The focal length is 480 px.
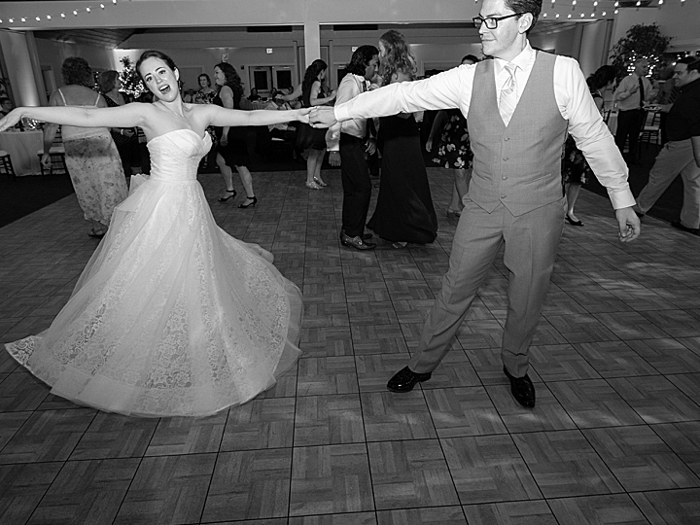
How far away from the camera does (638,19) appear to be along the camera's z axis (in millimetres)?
11133

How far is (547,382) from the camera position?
2.35 meters

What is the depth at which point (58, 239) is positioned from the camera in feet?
15.2

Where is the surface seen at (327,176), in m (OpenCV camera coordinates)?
(-0.36, -1.34, 7.43)

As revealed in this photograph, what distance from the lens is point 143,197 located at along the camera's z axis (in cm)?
225

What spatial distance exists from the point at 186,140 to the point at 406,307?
1689 millimetres

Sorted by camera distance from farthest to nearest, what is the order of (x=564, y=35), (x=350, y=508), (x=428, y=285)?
(x=564, y=35) → (x=428, y=285) → (x=350, y=508)

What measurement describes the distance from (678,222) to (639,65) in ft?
13.9

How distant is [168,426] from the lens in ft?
6.75

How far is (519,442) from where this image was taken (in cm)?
197

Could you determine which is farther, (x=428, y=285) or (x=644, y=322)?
(x=428, y=285)

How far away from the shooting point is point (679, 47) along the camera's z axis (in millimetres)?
10179

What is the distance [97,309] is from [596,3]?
40.9 ft

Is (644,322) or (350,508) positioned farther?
(644,322)

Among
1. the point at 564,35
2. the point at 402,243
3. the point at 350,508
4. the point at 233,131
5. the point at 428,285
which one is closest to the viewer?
the point at 350,508

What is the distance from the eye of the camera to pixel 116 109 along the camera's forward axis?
2.06 metres

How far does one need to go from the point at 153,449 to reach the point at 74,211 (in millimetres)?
4648

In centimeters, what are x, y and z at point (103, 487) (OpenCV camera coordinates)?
(-90, 82, 177)

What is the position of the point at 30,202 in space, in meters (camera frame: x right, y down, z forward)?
(-4.13, -0.78, 6.15)

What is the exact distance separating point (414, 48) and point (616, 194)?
15.6 meters

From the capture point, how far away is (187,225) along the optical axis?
2.25 metres

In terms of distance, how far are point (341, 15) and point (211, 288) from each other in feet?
32.7

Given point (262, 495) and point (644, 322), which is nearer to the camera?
point (262, 495)
